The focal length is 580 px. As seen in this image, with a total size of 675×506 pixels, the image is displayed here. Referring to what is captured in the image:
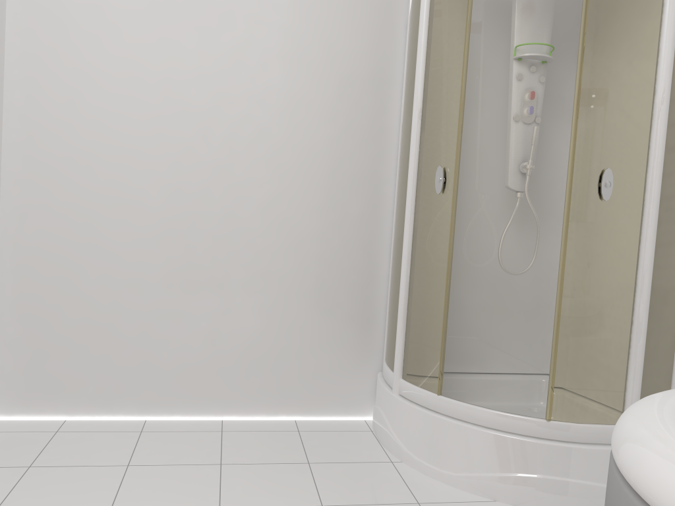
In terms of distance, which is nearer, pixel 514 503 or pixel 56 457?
pixel 514 503

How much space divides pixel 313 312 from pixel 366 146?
81 cm

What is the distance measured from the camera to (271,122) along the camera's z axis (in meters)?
2.61

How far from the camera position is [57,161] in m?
2.46

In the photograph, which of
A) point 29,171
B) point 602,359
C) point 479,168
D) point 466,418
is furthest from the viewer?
point 479,168

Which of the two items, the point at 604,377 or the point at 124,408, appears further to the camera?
the point at 124,408

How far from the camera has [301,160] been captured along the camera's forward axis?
265 cm

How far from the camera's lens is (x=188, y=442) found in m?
2.38

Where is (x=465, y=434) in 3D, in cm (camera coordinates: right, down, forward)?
(46, 66, 211)

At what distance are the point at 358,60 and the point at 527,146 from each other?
86cm

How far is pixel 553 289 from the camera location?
9.51 feet

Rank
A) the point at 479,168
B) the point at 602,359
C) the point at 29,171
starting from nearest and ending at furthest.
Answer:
1. the point at 602,359
2. the point at 29,171
3. the point at 479,168

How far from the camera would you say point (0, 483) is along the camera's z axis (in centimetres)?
194

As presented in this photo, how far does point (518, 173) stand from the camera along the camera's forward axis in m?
2.61

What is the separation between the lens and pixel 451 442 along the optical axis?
84.5 inches

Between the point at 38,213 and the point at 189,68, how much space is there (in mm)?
887

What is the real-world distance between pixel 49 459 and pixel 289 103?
1723 millimetres

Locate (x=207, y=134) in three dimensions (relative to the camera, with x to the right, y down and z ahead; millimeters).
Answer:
(-568, -519, 2565)

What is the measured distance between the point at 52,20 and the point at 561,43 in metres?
2.29

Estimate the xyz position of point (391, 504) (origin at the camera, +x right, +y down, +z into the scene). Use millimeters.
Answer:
(184, 849, 1973)

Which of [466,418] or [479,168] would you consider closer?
[466,418]

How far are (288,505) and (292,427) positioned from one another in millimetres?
704

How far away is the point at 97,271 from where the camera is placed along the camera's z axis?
2523 millimetres
